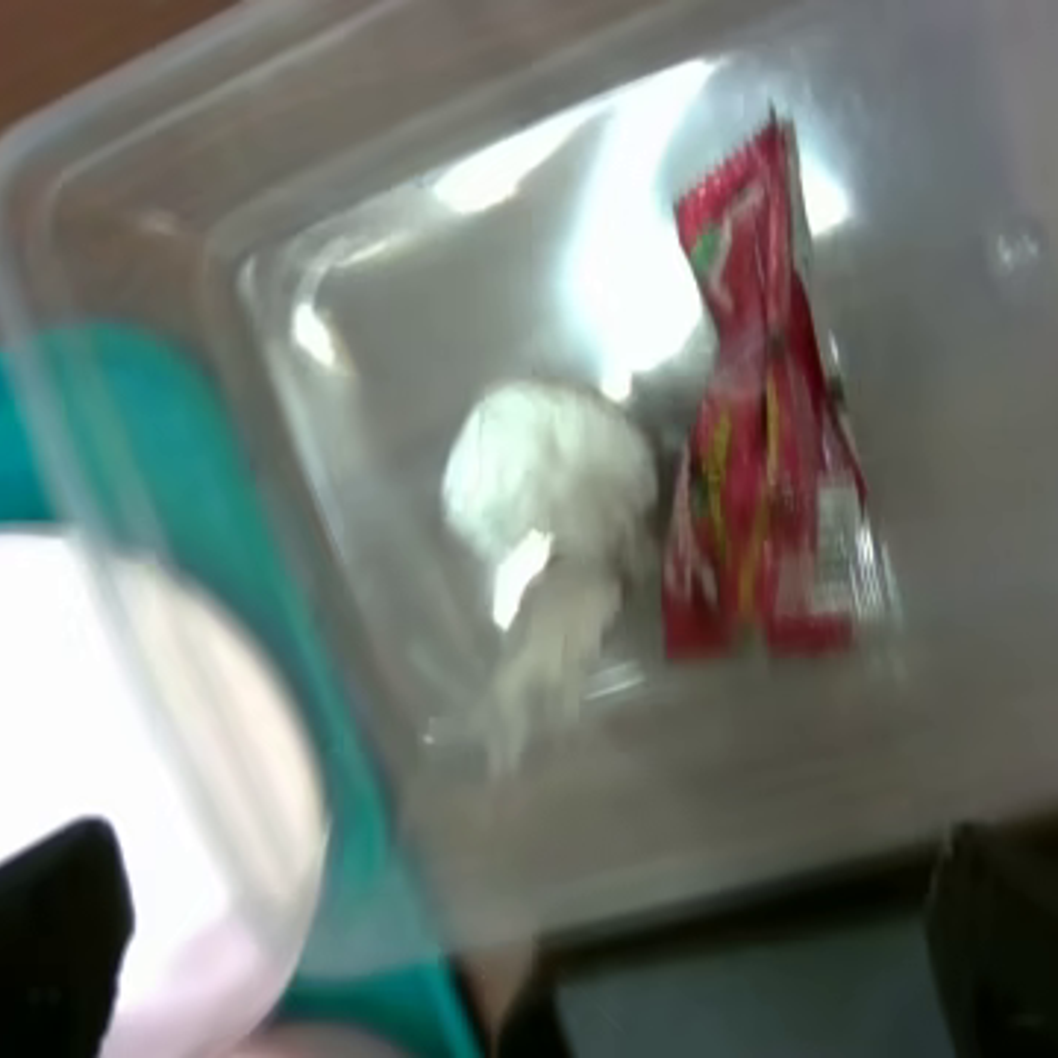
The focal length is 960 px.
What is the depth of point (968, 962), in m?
0.087
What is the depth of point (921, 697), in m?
0.276
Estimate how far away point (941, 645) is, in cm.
27.3
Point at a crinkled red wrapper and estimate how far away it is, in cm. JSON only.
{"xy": [771, 480], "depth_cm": 23.6}
